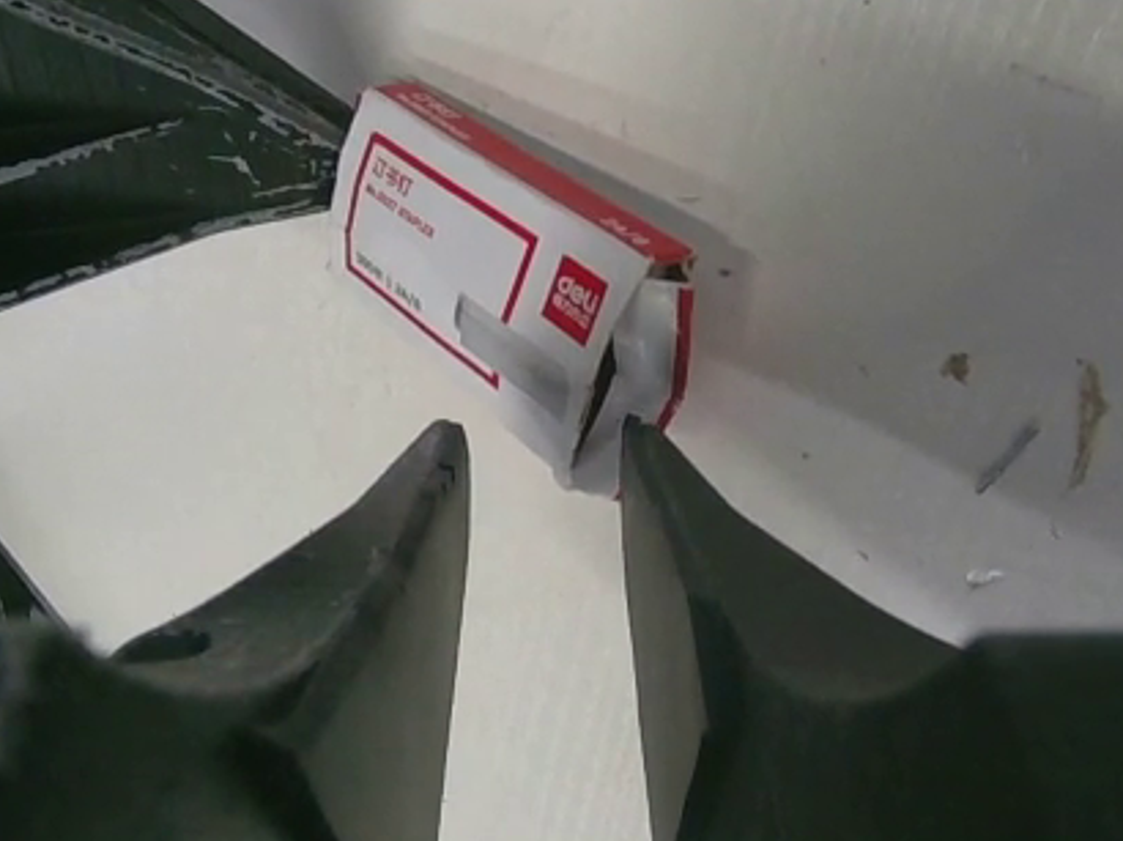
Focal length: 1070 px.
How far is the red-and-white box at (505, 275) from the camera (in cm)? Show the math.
Physical span ≈ 3.5 cm
Edges: (452, 364), (565, 177)
Span in the image = sqrt((565 - 452)^2 + (364 - 177)^2) = 218 px
Depth = focal length * physical span / span in the image = 1070 * 3.5 / 218 = 17.2 cm
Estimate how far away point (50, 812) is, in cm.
3.4
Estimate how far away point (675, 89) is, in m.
0.15
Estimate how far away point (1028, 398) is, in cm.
12.8
